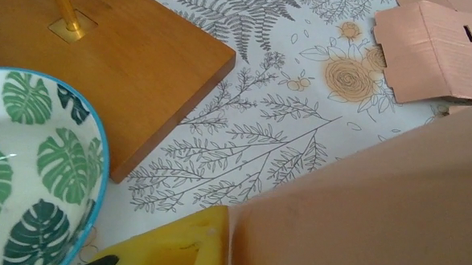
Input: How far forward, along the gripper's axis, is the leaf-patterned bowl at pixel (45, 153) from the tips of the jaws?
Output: Something like 8.0 centimetres.
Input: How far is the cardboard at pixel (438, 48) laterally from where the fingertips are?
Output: Roughly 15.7 centimetres right for the cardboard at pixel (438, 48).
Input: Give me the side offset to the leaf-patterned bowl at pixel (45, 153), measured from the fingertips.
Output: Looks like 11.6 centimetres left.
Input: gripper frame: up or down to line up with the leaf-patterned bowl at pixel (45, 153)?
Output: To aim directly at the leaf-patterned bowl at pixel (45, 153), the end effector must shift, in its own frame, down.
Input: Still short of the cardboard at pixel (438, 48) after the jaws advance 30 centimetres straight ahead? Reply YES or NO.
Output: NO
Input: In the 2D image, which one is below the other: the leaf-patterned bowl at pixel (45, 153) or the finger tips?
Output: In the 2D image, the finger tips are below the leaf-patterned bowl at pixel (45, 153).
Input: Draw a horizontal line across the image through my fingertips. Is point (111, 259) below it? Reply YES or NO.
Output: YES.
